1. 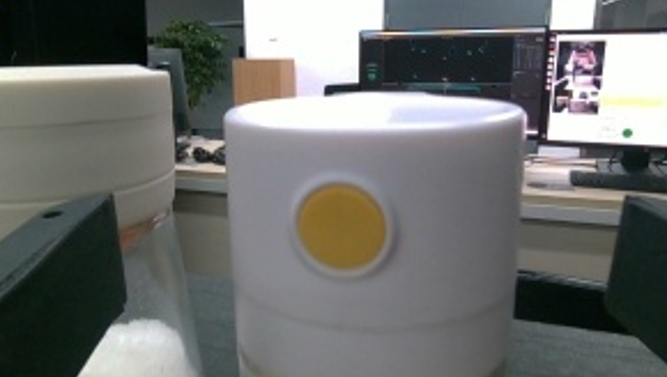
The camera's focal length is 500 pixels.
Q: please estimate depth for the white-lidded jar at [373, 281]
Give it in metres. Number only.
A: 0.09
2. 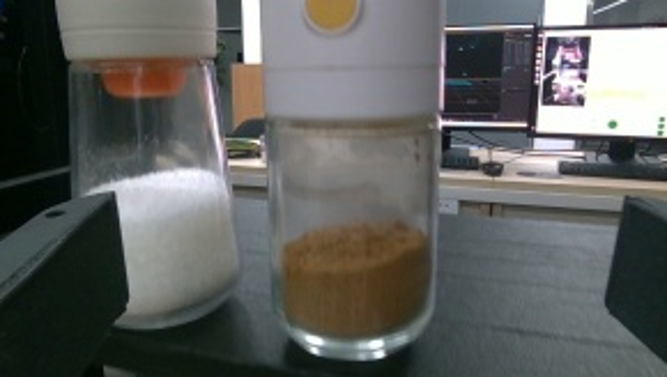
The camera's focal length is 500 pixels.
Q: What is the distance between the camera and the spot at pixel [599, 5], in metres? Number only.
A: 2.81
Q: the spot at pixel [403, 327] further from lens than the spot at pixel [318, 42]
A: Yes
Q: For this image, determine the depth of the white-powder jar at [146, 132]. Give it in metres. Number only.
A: 0.19
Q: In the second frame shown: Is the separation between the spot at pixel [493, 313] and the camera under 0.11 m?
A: No
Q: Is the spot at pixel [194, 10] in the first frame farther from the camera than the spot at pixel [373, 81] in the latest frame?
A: Yes
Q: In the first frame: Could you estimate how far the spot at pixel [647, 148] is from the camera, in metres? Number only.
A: 1.47
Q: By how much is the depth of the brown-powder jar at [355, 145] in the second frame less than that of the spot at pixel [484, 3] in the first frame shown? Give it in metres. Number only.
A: 2.69
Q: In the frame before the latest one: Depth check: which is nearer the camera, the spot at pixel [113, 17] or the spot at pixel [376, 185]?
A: spot at pixel [376, 185]
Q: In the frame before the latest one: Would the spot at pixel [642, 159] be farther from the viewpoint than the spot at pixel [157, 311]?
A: Yes
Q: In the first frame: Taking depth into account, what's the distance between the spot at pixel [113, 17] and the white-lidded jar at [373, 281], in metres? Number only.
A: 1.60
